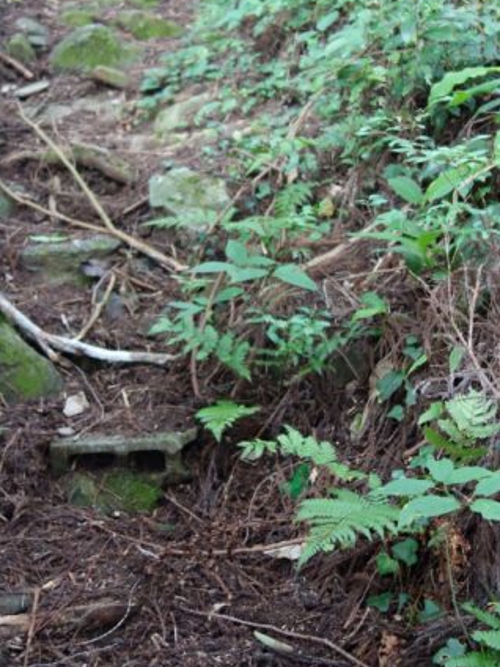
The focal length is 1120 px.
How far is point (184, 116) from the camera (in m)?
6.656
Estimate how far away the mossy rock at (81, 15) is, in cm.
881.2
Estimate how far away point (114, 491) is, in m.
4.086
